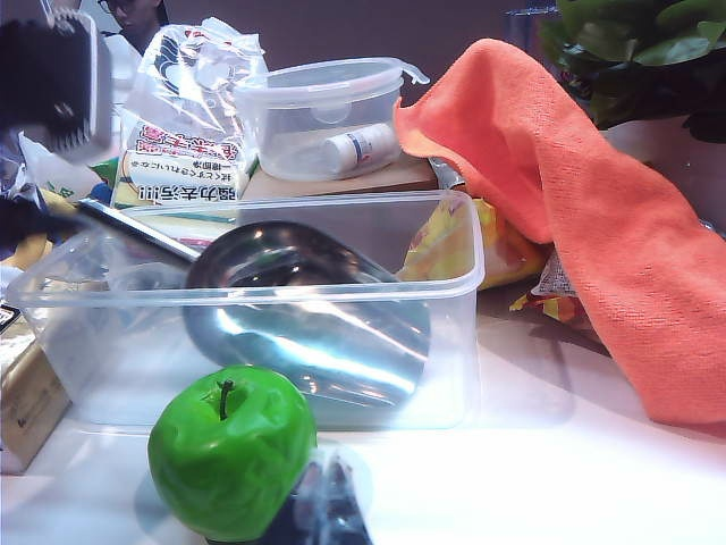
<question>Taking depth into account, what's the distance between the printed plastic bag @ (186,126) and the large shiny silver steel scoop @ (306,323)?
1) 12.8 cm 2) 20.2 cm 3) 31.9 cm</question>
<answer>3</answer>
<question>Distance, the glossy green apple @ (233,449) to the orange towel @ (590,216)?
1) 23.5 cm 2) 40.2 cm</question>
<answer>1</answer>
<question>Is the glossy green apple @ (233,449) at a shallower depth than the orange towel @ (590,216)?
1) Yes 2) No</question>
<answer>1</answer>
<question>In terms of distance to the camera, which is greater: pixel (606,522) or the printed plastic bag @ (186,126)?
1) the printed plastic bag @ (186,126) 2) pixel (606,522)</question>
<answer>1</answer>
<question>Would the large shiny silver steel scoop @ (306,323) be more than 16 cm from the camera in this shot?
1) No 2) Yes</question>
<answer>2</answer>
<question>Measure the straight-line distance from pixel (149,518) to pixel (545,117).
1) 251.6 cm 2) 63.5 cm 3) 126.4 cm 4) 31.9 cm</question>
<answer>4</answer>
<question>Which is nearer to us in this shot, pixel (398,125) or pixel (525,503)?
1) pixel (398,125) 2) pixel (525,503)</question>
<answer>2</answer>
